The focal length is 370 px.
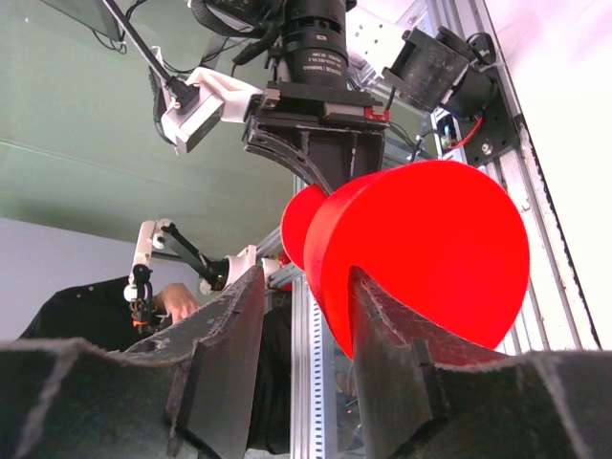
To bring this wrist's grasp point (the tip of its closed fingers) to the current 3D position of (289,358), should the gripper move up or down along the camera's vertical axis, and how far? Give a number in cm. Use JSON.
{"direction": "down", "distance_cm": 33.3}

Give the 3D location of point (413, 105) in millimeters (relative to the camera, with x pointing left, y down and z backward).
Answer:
(-130, -155, -465)

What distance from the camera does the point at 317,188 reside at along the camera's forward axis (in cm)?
28.6

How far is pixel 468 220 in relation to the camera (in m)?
0.14

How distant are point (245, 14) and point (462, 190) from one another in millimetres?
209

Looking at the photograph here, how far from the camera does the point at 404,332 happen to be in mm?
83

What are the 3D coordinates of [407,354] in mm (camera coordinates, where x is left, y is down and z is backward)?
(-17, 22, -66)

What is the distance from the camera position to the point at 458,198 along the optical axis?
0.13 m

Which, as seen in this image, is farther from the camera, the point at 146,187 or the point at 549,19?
the point at 146,187

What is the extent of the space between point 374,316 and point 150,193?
1.87 m

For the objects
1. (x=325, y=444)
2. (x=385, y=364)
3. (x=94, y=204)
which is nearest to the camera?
(x=385, y=364)

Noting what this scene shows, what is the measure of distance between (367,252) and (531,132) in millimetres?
415

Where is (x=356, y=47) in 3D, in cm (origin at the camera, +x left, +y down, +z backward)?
(-6.1, -23.7, -48.3)

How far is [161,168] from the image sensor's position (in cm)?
165.5

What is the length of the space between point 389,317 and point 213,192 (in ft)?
6.00

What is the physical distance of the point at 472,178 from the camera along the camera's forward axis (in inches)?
5.24

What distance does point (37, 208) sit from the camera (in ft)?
5.85

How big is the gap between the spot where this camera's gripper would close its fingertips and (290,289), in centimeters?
79.0

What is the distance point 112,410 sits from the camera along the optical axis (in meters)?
0.04

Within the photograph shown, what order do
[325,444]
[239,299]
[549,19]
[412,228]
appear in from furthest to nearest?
[325,444]
[549,19]
[412,228]
[239,299]

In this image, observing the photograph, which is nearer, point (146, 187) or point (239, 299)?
point (239, 299)

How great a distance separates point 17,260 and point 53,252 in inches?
5.39

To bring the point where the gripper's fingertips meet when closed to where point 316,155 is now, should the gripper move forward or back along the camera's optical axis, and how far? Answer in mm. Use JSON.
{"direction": "forward", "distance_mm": 119}

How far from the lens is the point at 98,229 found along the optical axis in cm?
197.8

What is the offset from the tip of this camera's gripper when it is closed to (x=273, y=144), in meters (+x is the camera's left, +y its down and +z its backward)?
(0.023, -0.077, -0.115)

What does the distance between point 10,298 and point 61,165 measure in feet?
1.92

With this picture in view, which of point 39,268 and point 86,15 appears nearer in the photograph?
point 86,15
